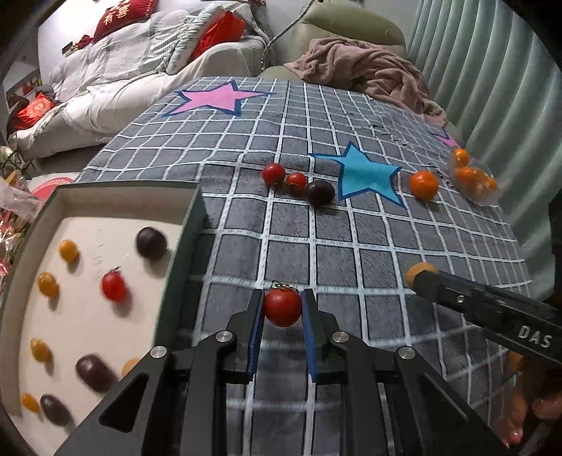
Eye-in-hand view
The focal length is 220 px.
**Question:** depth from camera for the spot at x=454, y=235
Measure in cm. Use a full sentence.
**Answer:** In camera coordinates, the spot at x=454, y=235 has a depth of 20.9 cm.

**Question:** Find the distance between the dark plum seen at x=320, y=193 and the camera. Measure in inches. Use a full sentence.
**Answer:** In this image, the depth of the dark plum seen at x=320, y=193 is roughly 7.6 in.

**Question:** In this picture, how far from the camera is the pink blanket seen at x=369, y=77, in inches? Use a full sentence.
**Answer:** Seen from the camera, the pink blanket seen at x=369, y=77 lies at a depth of 26.5 in.

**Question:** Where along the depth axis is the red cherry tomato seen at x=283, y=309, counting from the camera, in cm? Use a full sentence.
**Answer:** Looking through the camera, the red cherry tomato seen at x=283, y=309 is about 10.9 cm away.

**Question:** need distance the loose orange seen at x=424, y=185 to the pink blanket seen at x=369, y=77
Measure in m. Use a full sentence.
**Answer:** distance from the loose orange seen at x=424, y=185 to the pink blanket seen at x=369, y=77 is roughly 0.793 m

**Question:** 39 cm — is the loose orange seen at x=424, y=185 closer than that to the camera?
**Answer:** Yes

